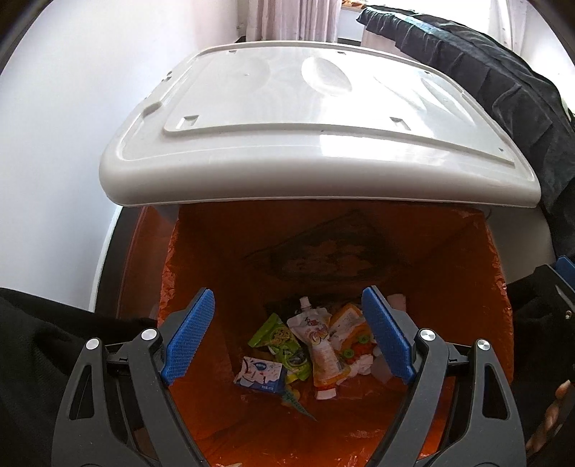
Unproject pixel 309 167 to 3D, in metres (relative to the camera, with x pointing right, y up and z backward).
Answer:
(0.011, 0.039, -0.122)

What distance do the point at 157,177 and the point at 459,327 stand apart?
39.9 centimetres

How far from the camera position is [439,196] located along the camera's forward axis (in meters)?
0.137

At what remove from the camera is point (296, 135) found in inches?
5.12

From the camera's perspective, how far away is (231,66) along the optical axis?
22.0cm

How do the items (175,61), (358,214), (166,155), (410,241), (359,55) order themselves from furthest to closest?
(175,61) → (359,55) → (410,241) → (358,214) → (166,155)

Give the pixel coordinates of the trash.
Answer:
(316, 345)

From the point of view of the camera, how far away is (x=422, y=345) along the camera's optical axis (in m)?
0.065

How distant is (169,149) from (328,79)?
0.617 ft

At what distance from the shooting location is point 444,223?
194mm

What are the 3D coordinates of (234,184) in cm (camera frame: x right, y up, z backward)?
(-3.2, 2.9, -12.3)

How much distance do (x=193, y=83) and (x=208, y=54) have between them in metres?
0.159

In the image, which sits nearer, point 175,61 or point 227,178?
point 227,178

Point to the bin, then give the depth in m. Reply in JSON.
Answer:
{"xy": [467, 287], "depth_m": 0.232}

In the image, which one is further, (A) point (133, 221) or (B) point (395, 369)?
(A) point (133, 221)

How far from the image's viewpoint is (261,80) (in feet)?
0.626

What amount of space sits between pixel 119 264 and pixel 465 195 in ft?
2.010

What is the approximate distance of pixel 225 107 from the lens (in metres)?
0.154

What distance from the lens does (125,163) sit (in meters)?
0.115
